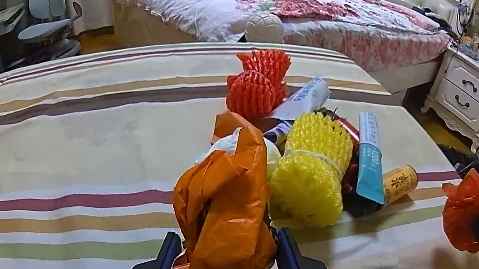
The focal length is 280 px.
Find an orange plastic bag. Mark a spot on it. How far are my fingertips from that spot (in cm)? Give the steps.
Where the fingertips would meet: at (227, 242), depth ≈ 13.1 cm
Orange plastic bag: at (220, 198), depth ≈ 10.3 cm
Ahead = object depth − fingertip depth = 10.3 − 13.1 = -2.8 cm
Right of the fingertips ≈ -0.3 cm
Down from the fingertips ≈ -2.4 cm
Total distance = √(ahead² + right² + down²) = √((-2.8)² + (-0.3)² + (-2.4)²) = 3.7 cm
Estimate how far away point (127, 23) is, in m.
1.594
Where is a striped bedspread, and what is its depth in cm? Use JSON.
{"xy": [35, 190], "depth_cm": 18.1}
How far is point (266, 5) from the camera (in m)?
0.666
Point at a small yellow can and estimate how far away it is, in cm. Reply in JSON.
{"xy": [402, 180], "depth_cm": 18.2}
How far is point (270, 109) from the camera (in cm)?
23.5
